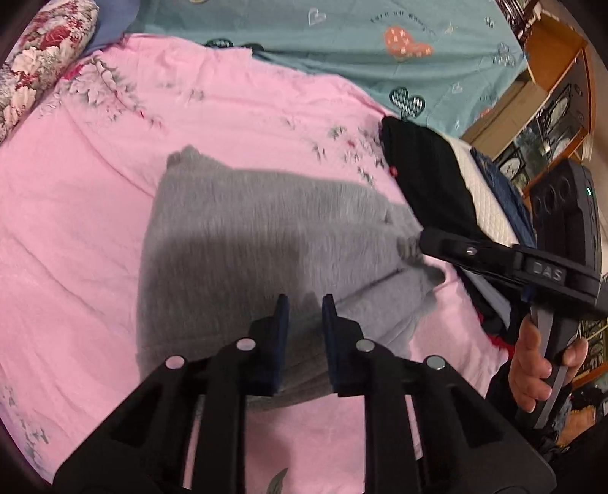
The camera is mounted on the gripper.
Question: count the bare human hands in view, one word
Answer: One

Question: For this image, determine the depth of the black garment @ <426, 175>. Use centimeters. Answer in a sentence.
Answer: The image puts the black garment @ <426, 175> at a depth of 43.1cm.

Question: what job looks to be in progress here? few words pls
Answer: folding clothes on a bed

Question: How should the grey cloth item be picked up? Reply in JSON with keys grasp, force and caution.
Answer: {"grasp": "pinch the fabric at an edge or corner", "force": "light but firm", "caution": "avoid catching the sheet underneath"}

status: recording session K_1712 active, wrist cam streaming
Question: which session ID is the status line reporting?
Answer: K_1712

